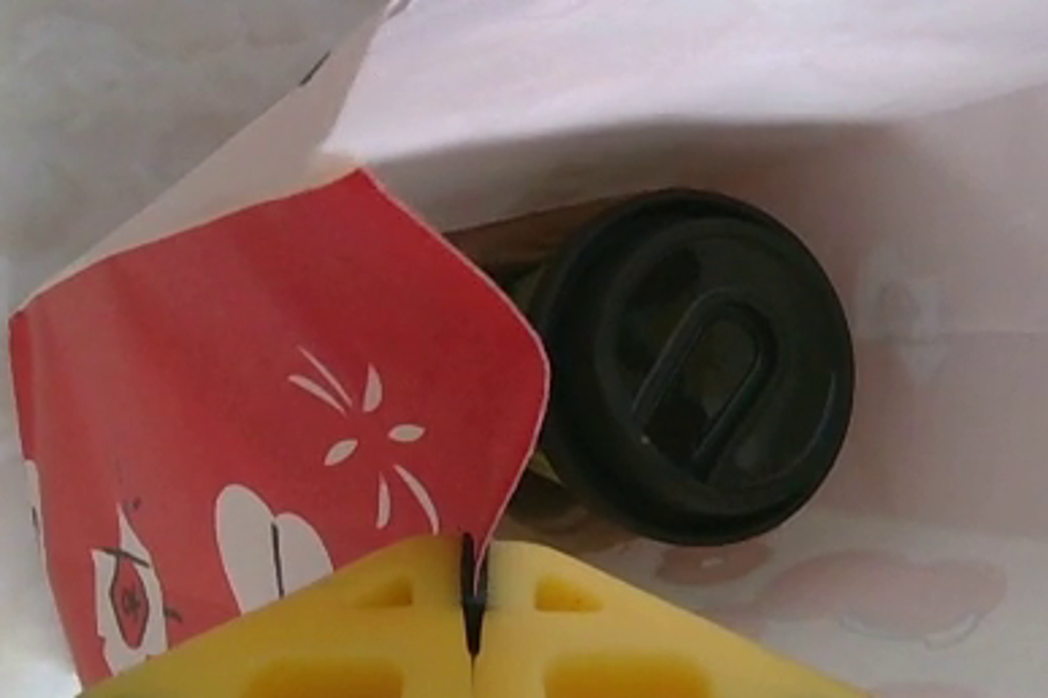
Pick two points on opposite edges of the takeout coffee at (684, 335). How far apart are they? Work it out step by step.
Physical span ≈ 8.4 cm
Endpoints: (667, 190), (709, 545)
Span in pixels = √((709 - 667)² + (545 - 190)²) = 357 px
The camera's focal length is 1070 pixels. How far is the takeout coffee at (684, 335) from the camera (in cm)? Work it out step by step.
Distance = focal length · physical span / span in pixels = 1070 · 8.4 / 357 = 25.2 cm
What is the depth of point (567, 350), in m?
0.250
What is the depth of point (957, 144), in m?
0.235
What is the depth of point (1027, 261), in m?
0.233
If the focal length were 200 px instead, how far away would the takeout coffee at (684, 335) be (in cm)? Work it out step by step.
Distance = focal length · physical span / span in pixels = 200 · 8.4 / 357 = 4.7 cm
